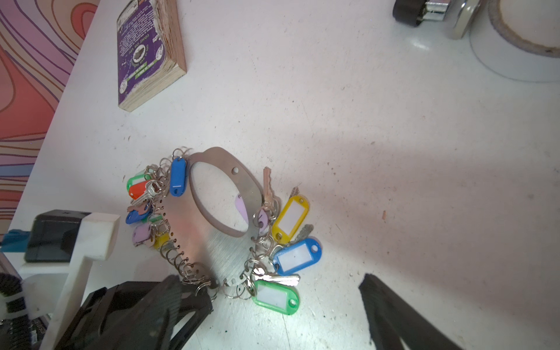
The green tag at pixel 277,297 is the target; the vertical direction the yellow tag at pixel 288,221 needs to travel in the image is down.
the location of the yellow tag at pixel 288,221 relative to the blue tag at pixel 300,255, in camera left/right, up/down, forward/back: 1 cm left, 3 cm up and 1 cm forward
